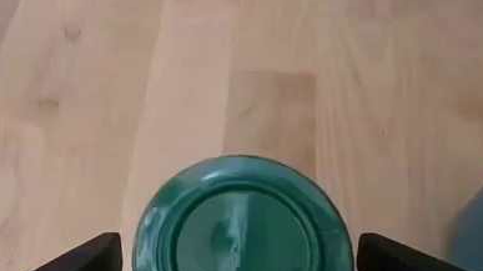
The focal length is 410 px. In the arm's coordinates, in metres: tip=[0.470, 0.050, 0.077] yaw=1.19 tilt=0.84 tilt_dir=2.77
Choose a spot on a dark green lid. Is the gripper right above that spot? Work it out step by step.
Dark green lid: pixel (242, 255)
Spot straight below the gripper: (239, 256)
Offset right in the image ≈ -0.001 m
Offset up in the image ≈ -0.009 m
Image right, in the arm's axes = (cos(yaw), sin(yaw)) = (cos(1.19), sin(1.19)) = (0.372, 0.928)
Image up, in the arm's axes = (-sin(yaw), cos(yaw)) = (-0.928, 0.372)
Move = offset right × image right + offset up × image up = -0.001 × (0.372, 0.928) + (-0.009) × (-0.928, 0.372) = (0.008, -0.004) m
Goal = tip + move = (0.470, 0.050) + (0.008, -0.004) = (0.478, 0.046) m
Distance to move = √(0.008² + (-0.004)²) = 0.009 m
Lined up (within 0.02 m)? 0.009 < 0.02, so yes
